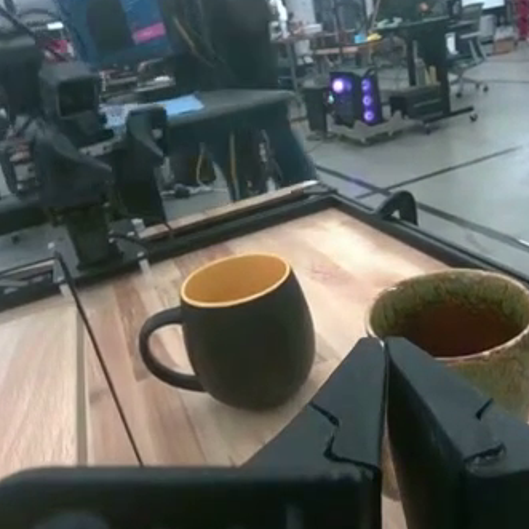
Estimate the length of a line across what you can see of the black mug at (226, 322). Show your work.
Physical span ≈ 12.1 cm
Edge pixels: (226, 258), (226, 403)
Span in the image = 403 - 258 = 145 px
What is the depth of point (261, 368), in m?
0.39
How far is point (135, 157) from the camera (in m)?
0.58
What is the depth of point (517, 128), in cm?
477.0
